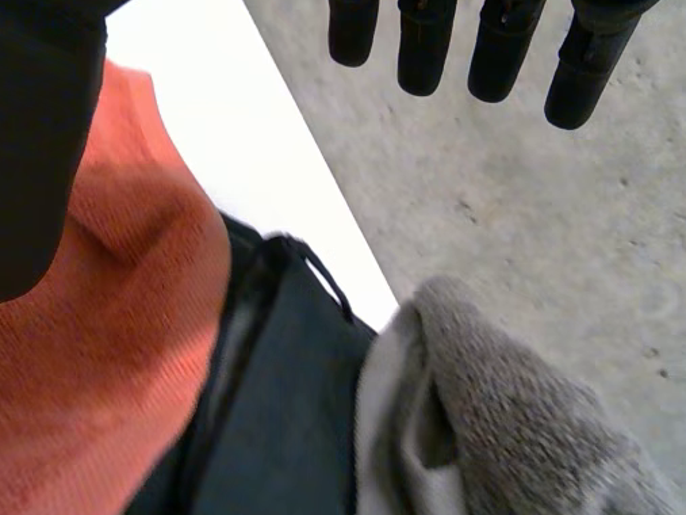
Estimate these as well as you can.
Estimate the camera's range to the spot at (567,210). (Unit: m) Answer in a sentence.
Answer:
The distance between the lens and the spot at (567,210) is 0.515 m.
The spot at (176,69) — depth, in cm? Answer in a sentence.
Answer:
The camera is separated from the spot at (176,69) by 43.2 cm.
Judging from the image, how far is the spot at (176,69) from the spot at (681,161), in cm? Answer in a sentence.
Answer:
The 3D distance between the spot at (176,69) and the spot at (681,161) comes to 44.3 cm.
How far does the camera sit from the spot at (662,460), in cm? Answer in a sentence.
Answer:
The spot at (662,460) has a depth from the camera of 54.2 cm.
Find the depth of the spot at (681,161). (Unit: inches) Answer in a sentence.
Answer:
The spot at (681,161) sits 18.8 in from the camera.
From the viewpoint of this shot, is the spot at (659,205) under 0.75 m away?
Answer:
yes
